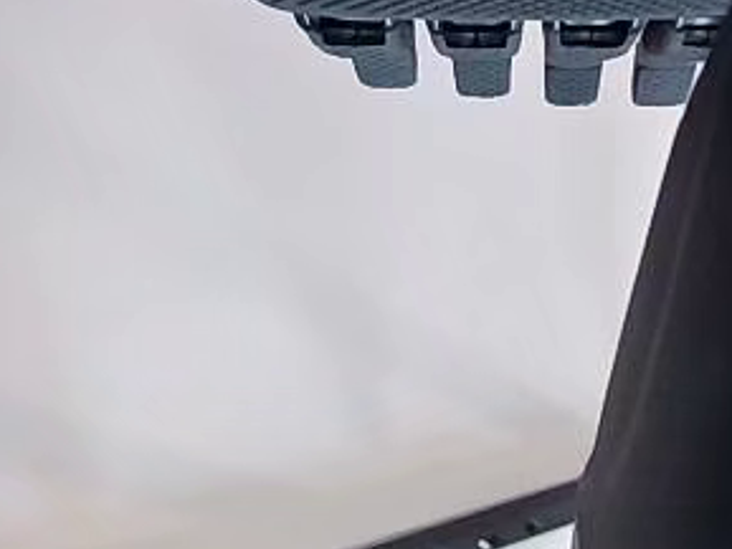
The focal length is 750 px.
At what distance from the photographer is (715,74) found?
0.169ft

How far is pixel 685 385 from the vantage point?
0.055 meters

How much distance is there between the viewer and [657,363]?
0.058 metres

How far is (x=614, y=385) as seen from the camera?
66mm

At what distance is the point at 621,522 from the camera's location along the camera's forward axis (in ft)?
0.207

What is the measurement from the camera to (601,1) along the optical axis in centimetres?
6.4

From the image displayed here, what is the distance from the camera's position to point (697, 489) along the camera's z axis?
0.184ft
